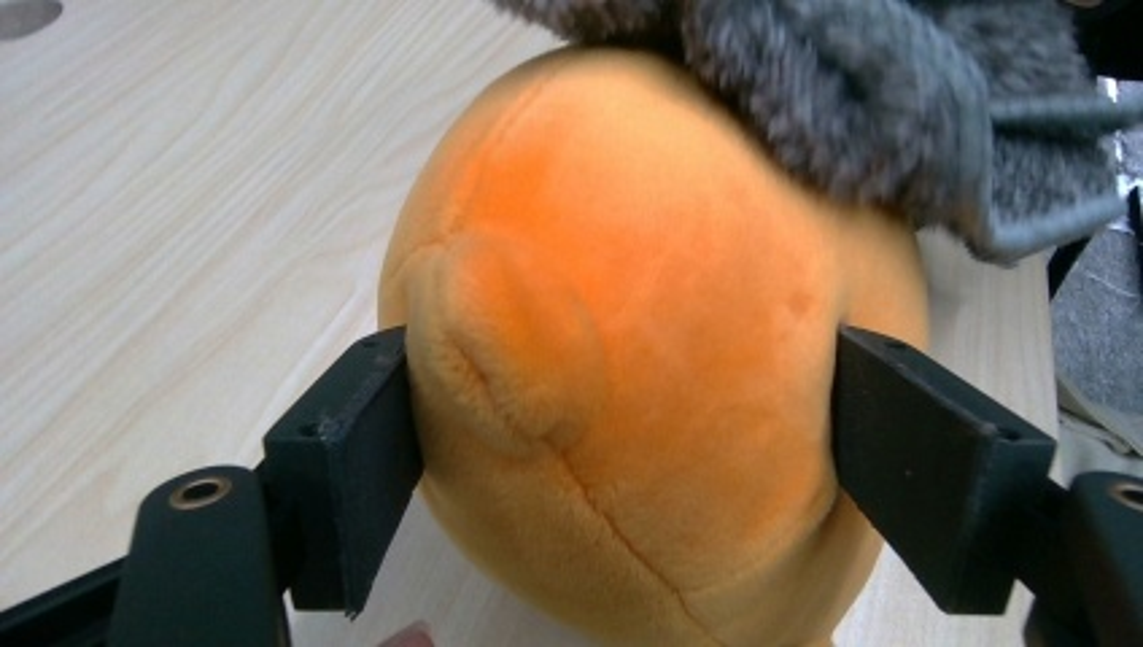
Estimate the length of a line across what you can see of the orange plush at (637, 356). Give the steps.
Actual size: about 8.0 cm
Edges: (407, 203), (842, 493)
Size in pixels = sqrt((842 - 407)^2 + (493 - 203)^2) = 523 px
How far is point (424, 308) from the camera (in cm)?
7.9
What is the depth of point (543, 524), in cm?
8.1
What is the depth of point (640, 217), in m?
0.077
